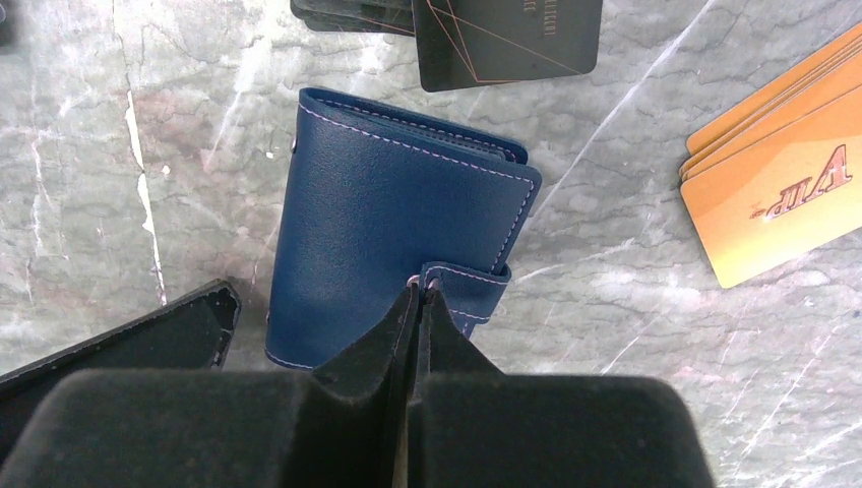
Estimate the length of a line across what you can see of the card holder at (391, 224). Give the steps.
True size ≈ 7.6 cm
Edges: (281, 224), (506, 257)
Apparent size = √((506 - 281)² + (257 - 224)²) = 227 px
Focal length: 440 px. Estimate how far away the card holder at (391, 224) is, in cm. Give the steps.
Depth = focal length · true size / apparent size = 440 · 7.6 / 227 = 14.7 cm
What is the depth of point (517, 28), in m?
0.125
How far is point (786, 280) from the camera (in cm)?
17.7
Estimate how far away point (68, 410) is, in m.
0.031
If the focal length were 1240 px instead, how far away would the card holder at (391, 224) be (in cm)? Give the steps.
Depth = focal length · true size / apparent size = 1240 · 7.6 / 227 = 41.5 cm
